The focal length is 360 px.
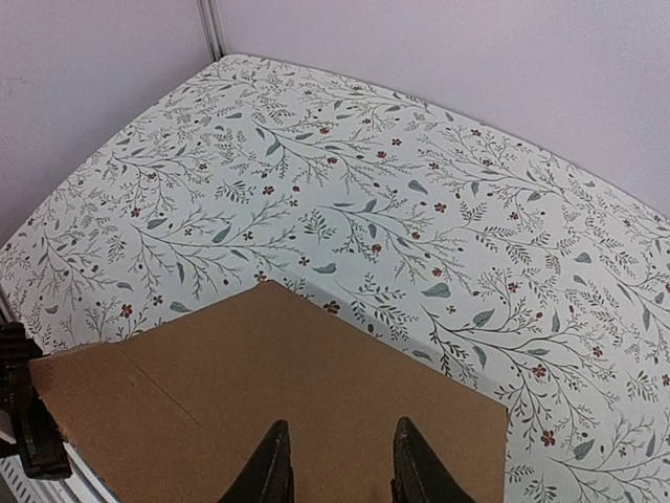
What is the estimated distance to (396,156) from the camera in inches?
20.37

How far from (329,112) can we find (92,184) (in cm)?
43.8

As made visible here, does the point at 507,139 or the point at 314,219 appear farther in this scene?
the point at 507,139

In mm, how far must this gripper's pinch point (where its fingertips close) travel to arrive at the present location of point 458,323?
308

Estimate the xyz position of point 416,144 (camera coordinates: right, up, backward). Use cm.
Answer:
(12.5, 16.5, -53.4)

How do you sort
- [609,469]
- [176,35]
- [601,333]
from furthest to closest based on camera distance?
1. [176,35]
2. [601,333]
3. [609,469]

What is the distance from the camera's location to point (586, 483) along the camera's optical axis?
0.837ft

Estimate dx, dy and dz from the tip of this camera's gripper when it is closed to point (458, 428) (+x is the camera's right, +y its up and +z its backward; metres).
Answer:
(0.092, -0.084, -0.147)

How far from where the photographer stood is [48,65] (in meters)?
0.434

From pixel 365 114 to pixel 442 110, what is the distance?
5.52 inches

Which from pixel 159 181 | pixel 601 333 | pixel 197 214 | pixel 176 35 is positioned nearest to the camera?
pixel 601 333

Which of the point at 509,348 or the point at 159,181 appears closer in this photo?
the point at 509,348

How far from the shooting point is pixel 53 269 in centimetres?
42.2

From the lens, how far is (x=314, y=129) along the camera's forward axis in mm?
559

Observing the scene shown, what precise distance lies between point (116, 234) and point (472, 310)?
48.9 centimetres

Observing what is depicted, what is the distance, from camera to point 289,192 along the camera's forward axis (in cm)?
48.2

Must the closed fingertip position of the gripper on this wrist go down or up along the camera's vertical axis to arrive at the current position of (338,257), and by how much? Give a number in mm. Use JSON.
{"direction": "up", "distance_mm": 43}

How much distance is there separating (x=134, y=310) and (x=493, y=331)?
1.388 feet

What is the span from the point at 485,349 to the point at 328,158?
0.340 m

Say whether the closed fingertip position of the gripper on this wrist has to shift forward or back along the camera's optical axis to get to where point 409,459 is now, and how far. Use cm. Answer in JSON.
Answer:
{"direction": "back", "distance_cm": 2.3}

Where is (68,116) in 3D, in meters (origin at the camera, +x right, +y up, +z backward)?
(-0.519, 0.256, -0.523)

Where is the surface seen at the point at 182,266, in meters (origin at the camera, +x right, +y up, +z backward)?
(-0.193, -0.022, -0.420)

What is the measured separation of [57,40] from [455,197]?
0.731 m

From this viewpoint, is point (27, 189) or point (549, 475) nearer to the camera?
point (549, 475)

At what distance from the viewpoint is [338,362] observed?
0.297m

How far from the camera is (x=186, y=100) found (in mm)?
643

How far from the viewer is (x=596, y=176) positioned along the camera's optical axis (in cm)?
49.7
